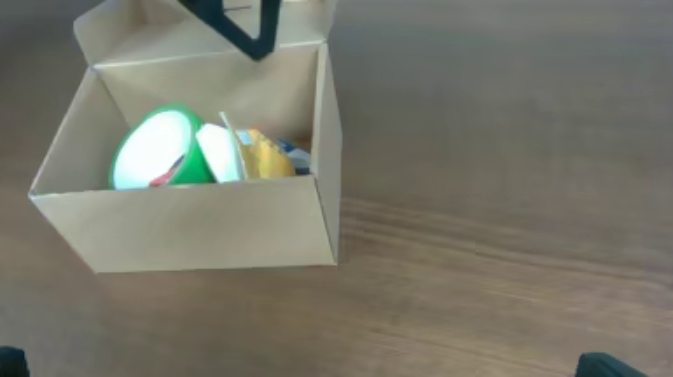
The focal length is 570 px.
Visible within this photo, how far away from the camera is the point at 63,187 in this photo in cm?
39.6

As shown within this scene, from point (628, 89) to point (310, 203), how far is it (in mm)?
312

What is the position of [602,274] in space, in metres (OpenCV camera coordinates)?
(0.173, 0.056, 0.384)

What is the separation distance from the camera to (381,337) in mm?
374

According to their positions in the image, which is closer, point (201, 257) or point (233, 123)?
point (201, 257)

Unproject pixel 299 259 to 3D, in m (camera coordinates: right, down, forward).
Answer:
(-0.027, 0.050, 0.408)

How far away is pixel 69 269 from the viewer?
1.450ft

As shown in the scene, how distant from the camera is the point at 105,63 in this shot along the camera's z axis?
0.446 m

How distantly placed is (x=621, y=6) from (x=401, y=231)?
0.342m

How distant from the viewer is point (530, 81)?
0.513m

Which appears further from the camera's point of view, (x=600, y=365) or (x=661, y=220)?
(x=661, y=220)

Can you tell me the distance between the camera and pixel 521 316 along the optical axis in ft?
1.219

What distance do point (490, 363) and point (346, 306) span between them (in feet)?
0.321

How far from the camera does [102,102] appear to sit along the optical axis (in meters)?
0.449

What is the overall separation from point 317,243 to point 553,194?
181mm

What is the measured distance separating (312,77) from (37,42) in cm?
43.6

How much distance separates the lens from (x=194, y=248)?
1.319ft

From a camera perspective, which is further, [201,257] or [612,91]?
[612,91]

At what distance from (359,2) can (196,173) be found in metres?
0.333

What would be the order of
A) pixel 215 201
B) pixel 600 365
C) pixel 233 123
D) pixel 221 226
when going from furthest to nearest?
pixel 233 123 → pixel 221 226 → pixel 215 201 → pixel 600 365

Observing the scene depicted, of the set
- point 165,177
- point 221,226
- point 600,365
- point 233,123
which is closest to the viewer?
point 600,365

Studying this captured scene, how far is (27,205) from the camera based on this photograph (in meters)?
0.495

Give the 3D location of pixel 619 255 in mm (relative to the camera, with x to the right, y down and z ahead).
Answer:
(188, 45, 391)
